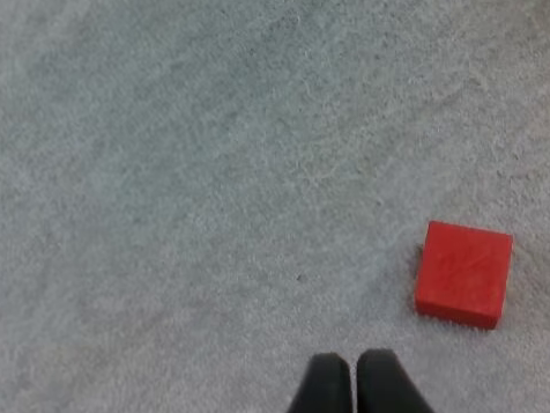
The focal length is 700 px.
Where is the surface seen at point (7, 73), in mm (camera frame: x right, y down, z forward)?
(-167, -83, 453)

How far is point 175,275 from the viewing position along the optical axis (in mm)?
391

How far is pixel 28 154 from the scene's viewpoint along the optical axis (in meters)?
0.433

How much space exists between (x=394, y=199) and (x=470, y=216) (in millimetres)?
41

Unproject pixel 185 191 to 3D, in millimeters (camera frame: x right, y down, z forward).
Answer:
(-51, -9, 404)

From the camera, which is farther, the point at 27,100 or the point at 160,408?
the point at 27,100

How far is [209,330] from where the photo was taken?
0.377 metres

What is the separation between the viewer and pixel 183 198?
403 millimetres

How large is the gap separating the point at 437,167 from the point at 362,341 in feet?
0.335

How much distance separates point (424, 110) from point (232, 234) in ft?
0.417

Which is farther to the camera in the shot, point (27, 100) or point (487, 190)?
point (27, 100)

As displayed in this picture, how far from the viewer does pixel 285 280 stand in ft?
1.236

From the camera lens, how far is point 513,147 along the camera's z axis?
372 mm

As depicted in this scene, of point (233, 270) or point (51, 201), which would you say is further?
point (51, 201)

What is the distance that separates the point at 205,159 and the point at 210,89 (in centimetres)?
4.4

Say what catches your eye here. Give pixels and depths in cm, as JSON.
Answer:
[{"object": "red cube", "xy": [463, 274], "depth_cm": 32.0}]

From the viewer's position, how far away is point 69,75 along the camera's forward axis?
444 millimetres

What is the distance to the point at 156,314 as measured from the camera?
38.6 centimetres
